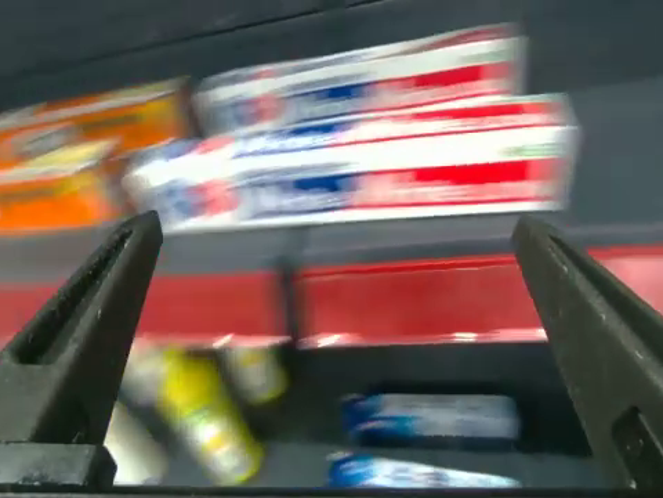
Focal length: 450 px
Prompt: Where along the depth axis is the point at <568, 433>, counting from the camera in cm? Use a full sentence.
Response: The distance from the camera to the point at <568, 433> is 55 centimetres.

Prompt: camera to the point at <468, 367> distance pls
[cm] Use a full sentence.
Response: In this image, the depth of the point at <468, 367> is roughly 64 centimetres.

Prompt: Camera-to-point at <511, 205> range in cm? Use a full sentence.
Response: The camera sees the point at <511, 205> at a depth of 22 centimetres.

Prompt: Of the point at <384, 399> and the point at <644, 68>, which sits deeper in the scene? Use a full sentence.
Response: Depth comparison of the point at <384, 399> and the point at <644, 68>: the farther is the point at <384, 399>.

